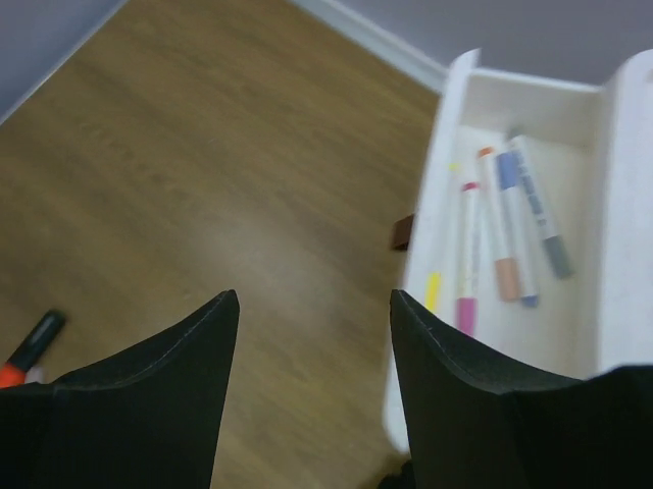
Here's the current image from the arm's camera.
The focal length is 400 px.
**Question:** How much more depth does point (360, 385) have than point (523, 318)?
[A] 8.0 cm [B] 15.1 cm
**Answer:** B

**Question:** Which sits in front relative to the camera, point (189, 463) or point (243, 97)?
[A] point (243, 97) [B] point (189, 463)
**Answer:** B

**Question:** Is point (38, 91) nearer to the camera than point (519, 289), or the other way round?
[A] point (38, 91) [B] point (519, 289)
**Answer:** B

**Question:** What's the distance to point (421, 272) from the camera position?
[A] 24.7 cm [B] 38.0 cm
**Answer:** A

**Question:** What's the spatial distance between point (421, 272) and point (243, 97)?
[A] 39.9 cm [B] 84.6 cm
**Answer:** A

**Question:** How far would I have to move to get from point (519, 289) to point (189, 463) in a straight line?
[A] 26.5 cm [B] 4.7 cm [C] 8.3 cm [D] 14.9 cm
**Answer:** A

**Question:** Any idea how far point (523, 318) is from point (360, 385)?
[A] 76.6 cm [B] 40.3 cm [C] 145.5 cm [D] 21.2 cm
**Answer:** D

